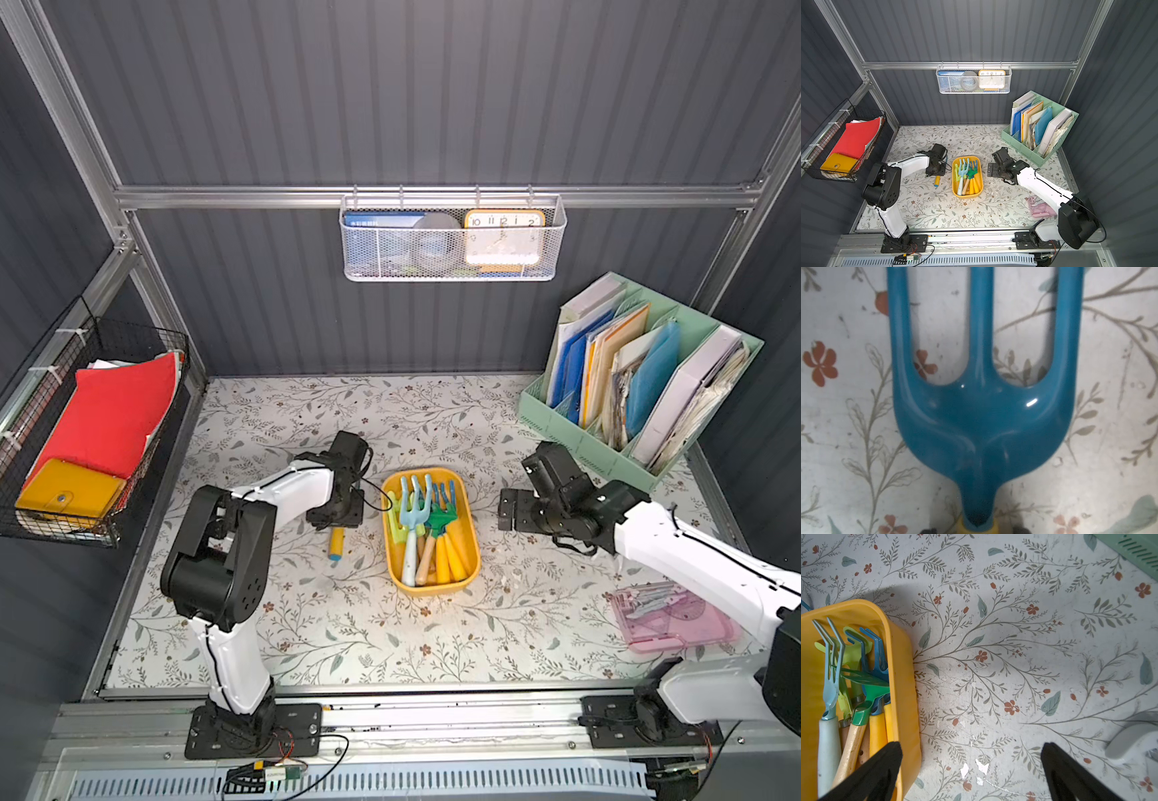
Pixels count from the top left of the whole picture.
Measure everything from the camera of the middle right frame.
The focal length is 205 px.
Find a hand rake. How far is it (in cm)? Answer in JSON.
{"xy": [980, 418], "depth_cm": 8.1}
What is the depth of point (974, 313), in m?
0.078
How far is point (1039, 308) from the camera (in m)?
0.077
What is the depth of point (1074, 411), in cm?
8.3
